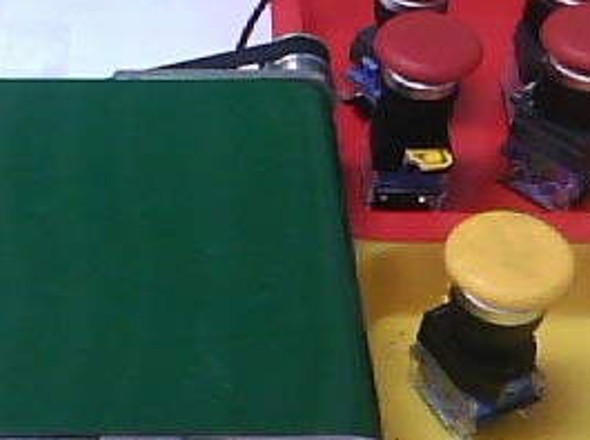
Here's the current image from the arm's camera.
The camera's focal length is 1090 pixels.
Q1. Quick check: the yellow button located at (510, 261) wider than 5.8 centimetres? Write 1 for yes and 0 for no.
A1. 0

